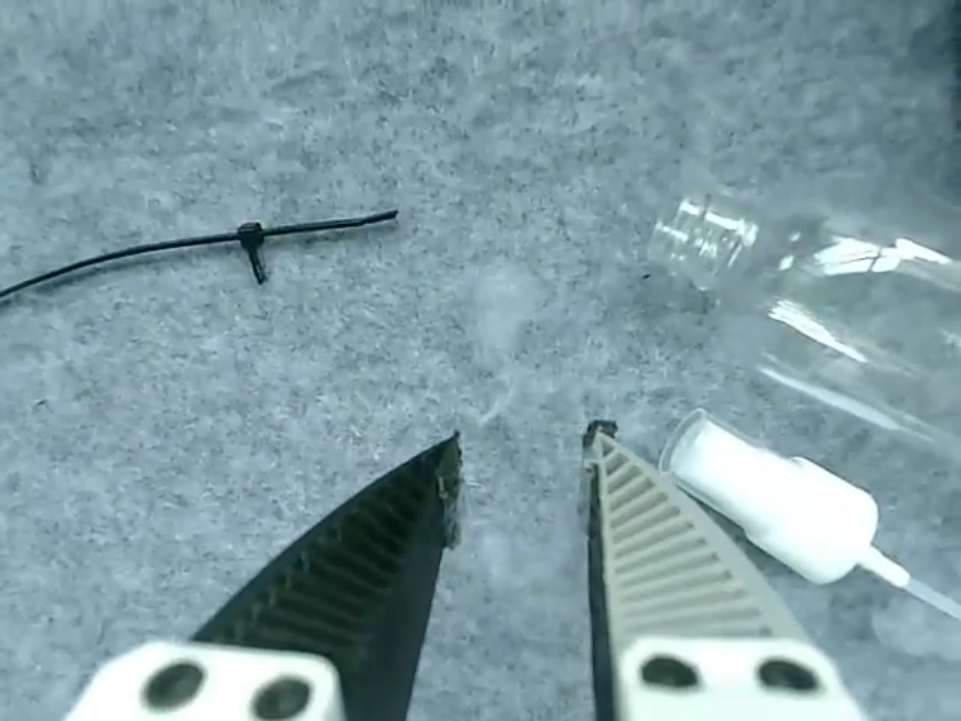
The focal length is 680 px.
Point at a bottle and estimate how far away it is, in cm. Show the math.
Position in the image: (835, 289)
Edges: (789, 385), (875, 181)
Size in pixels = sqrt((875 - 789)^2 + (385 - 181)^2) = 221 px
True size ≈ 4.5 cm
Depth = focal length * true size / size in pixels = 680 * 4.5 / 221 = 13.8 cm
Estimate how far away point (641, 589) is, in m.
0.092
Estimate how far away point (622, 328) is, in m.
0.152
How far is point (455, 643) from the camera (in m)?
0.181
